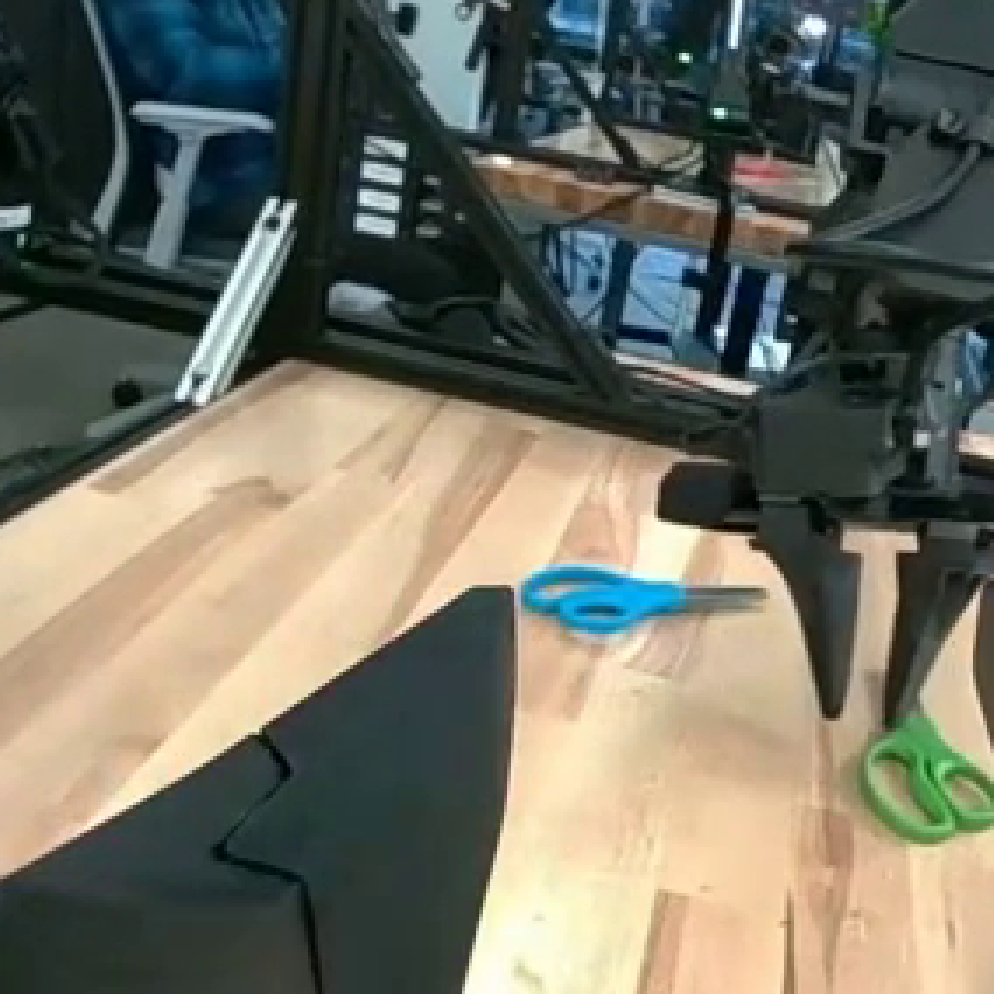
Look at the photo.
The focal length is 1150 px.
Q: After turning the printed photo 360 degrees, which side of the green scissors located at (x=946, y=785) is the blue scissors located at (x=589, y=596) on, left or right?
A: Left
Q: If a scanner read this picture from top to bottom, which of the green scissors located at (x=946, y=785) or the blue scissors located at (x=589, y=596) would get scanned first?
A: The blue scissors
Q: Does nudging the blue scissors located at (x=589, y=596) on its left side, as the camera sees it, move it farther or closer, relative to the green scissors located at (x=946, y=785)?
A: Closer
